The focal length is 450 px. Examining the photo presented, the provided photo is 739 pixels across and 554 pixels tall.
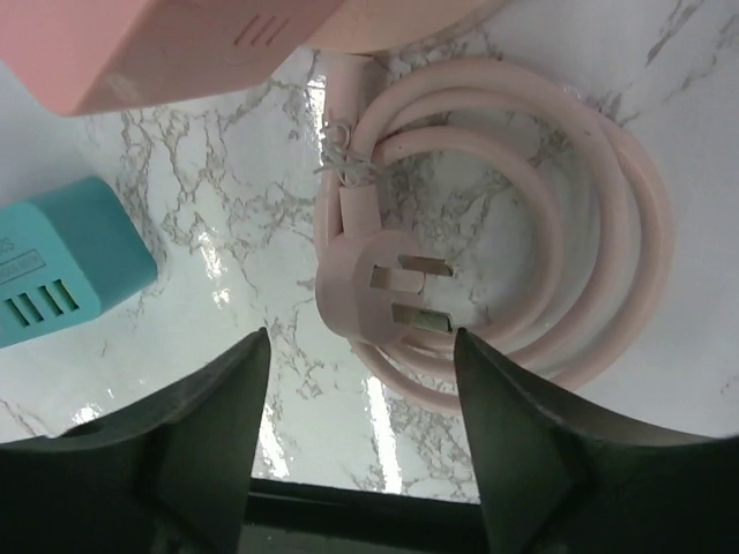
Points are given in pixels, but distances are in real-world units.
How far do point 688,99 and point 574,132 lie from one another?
29 mm

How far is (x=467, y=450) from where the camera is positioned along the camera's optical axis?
0.625 feet

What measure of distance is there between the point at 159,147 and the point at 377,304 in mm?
102

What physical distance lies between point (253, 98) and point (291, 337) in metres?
0.093

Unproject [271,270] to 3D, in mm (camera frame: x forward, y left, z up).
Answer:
(176, 37, 3)

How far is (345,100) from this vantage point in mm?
139

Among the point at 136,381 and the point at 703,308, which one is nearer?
the point at 703,308

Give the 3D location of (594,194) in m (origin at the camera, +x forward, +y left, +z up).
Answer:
(0.133, -0.067, 0.025)

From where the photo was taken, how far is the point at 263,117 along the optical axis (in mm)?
150

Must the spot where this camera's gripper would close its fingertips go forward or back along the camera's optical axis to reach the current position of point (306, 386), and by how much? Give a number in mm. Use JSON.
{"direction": "forward", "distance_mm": 49}

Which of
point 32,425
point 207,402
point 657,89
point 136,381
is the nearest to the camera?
point 207,402

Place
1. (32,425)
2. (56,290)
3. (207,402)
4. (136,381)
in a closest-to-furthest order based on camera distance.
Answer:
1. (207,402)
2. (56,290)
3. (136,381)
4. (32,425)

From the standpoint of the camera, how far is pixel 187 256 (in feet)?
0.602

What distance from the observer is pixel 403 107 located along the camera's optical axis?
0.441ft

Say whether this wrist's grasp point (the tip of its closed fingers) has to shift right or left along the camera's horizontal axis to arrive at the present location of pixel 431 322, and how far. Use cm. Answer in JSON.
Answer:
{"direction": "right", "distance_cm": 2.0}

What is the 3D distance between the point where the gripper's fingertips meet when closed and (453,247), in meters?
0.044

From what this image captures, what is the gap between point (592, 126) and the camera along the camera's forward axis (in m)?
0.124

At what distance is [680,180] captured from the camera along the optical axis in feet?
0.414

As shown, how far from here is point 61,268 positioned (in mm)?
161

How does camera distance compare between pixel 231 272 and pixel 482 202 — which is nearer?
pixel 482 202

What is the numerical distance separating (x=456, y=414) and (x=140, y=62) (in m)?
0.148

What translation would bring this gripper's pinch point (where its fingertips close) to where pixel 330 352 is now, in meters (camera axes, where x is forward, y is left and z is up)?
(0.037, 0.013, -0.010)

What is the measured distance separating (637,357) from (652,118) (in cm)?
7.8

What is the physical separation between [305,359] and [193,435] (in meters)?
0.107

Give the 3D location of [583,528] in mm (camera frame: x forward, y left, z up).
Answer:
(64, -31, -36)

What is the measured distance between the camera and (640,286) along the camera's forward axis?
0.141 meters

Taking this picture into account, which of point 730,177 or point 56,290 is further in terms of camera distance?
point 56,290
